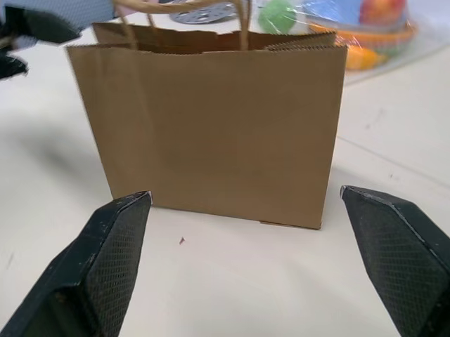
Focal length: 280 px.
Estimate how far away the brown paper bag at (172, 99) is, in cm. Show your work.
Actual size ≈ 19.0 cm
Edges: (79, 86), (337, 123)
Apparent size = sqrt((337 - 79)^2 + (123 - 86)^2) = 261 px
Depth = focal length * actual size / apparent size = 280 * 19.0 / 261 = 20.4 cm
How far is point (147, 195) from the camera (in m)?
0.099
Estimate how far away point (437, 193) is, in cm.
26.9
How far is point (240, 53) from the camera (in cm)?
17.0
